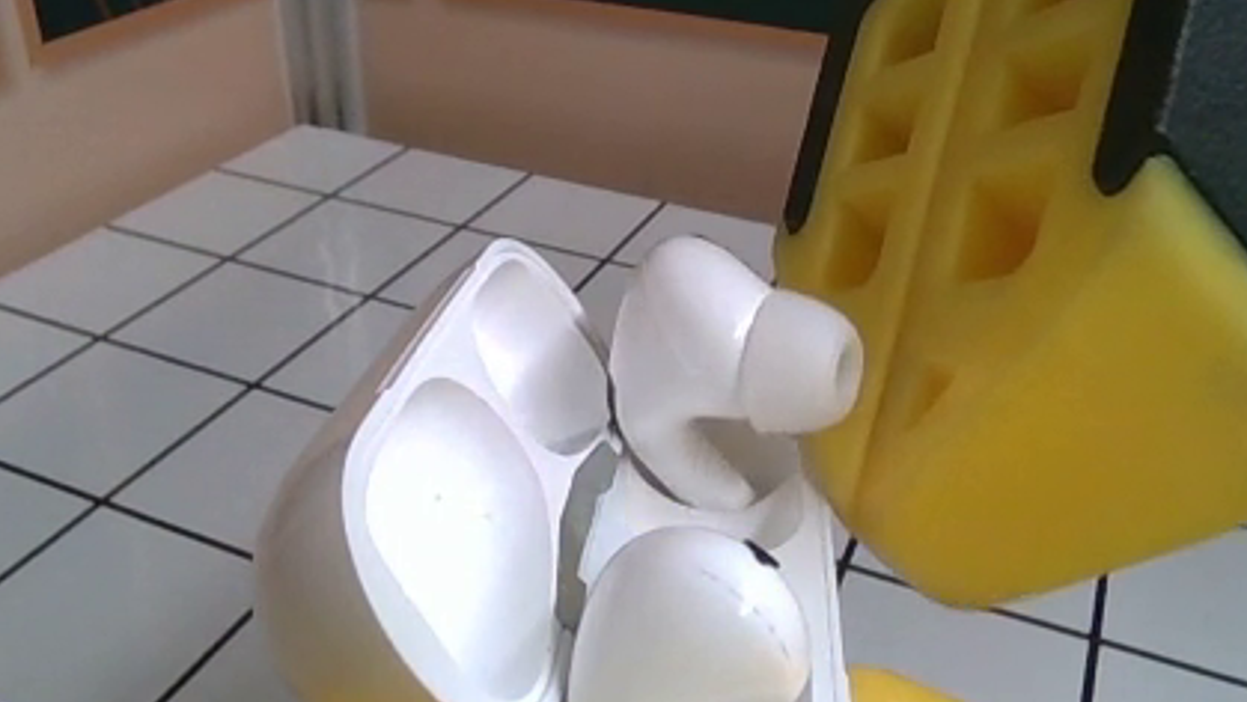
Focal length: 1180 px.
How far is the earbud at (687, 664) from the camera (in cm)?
7.9
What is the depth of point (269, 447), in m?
0.54
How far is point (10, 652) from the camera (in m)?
0.43
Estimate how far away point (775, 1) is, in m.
0.76
